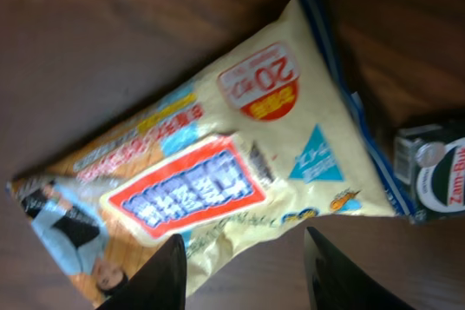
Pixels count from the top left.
1. Where should a robot be, left or right of the barcode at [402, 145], to push it away from the side edge of the picture it's nearest?
right
2. For someone behind the camera facing the same way, is the barcode on their right-hand side?
yes
